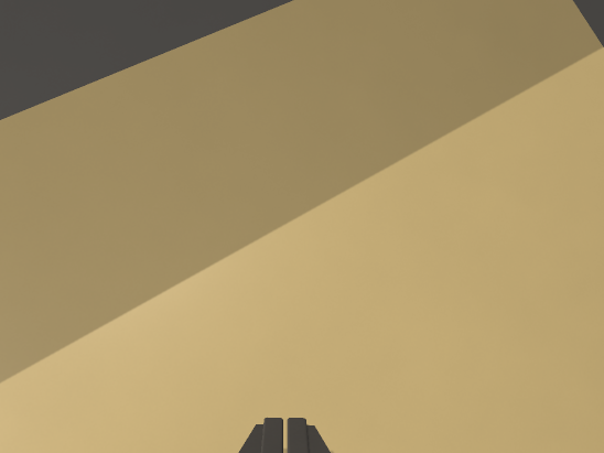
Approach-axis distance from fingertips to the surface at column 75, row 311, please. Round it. About 0.03 meters.
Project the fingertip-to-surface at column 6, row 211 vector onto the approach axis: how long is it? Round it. It's 0.04 meters.
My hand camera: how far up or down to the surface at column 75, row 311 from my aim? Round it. Shift 0.03 meters up to line up.
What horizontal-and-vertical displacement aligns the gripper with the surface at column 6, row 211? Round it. Go 0.09 meters left and 0.06 meters up.
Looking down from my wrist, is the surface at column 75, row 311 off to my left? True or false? true
